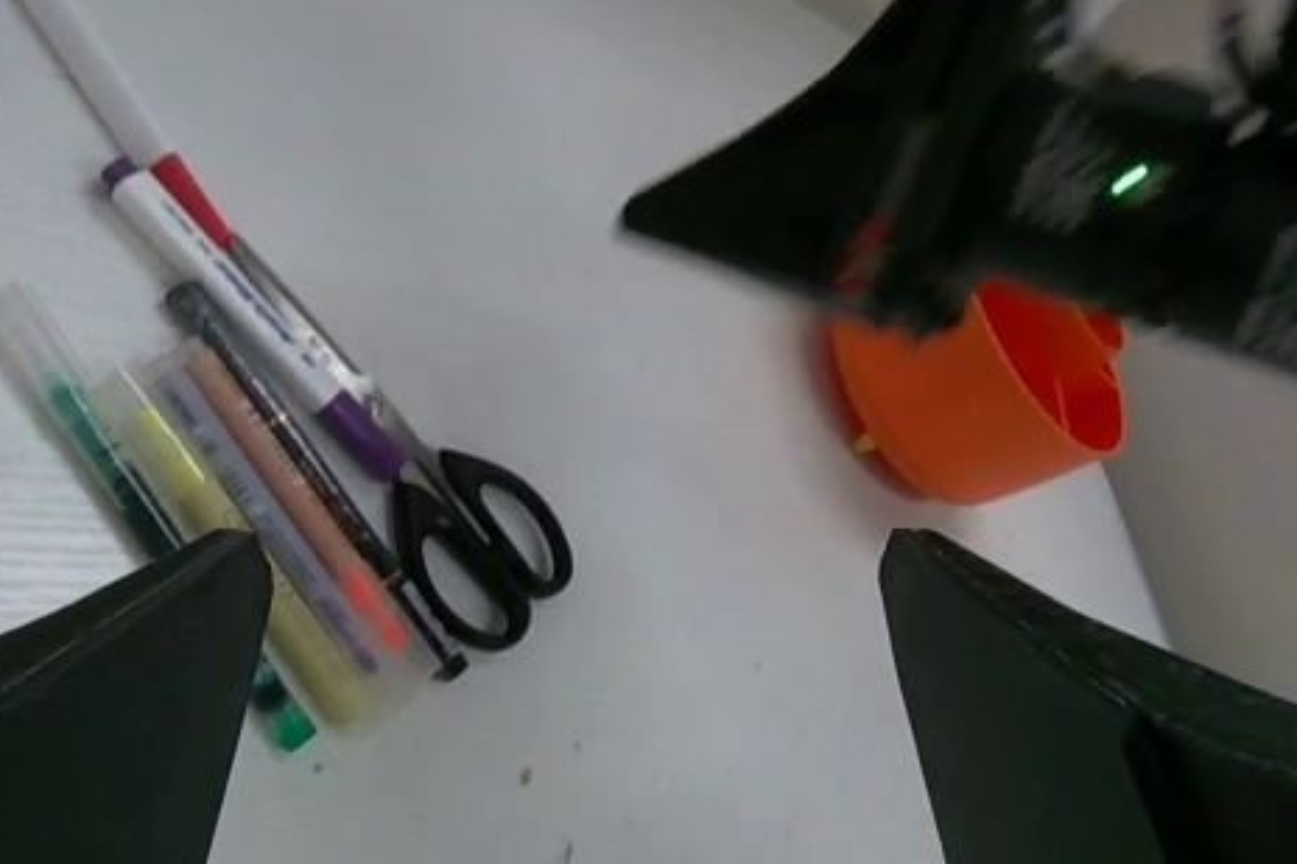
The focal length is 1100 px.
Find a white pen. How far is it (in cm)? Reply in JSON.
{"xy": [138, 194], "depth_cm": 31.3}
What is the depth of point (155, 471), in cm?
28.9
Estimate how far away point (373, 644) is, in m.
0.310
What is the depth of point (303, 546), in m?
0.306
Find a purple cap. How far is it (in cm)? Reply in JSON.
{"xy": [356, 429], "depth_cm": 33.6}
